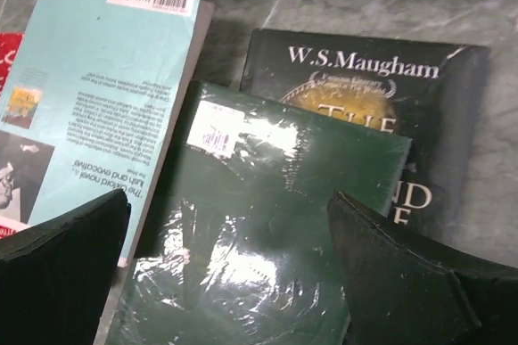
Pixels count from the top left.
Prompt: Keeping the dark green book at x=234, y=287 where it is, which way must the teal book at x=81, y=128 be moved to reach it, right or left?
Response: right

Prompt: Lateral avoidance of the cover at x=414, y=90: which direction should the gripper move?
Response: left

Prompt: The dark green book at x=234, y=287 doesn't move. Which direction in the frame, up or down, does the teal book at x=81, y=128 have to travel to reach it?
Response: down

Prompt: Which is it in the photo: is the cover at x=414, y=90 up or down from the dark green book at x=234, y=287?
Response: up

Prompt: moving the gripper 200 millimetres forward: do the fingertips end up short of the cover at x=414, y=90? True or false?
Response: false

